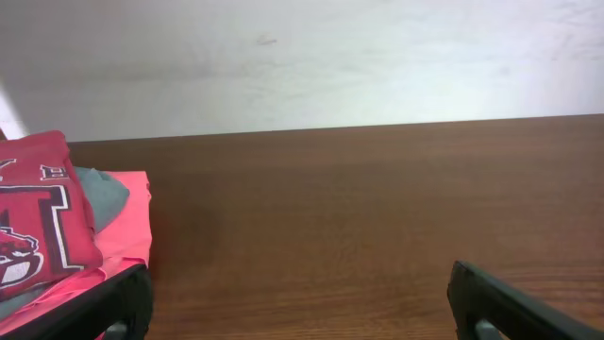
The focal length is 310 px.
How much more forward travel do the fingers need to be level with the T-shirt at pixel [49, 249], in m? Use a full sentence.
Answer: The approach-axis offset between the TCP and the T-shirt at pixel [49, 249] is 0.086 meters.
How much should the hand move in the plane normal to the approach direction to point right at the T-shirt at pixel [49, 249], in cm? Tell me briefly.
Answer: Move the gripper 16.7 centimeters left and 6.3 centimeters down.
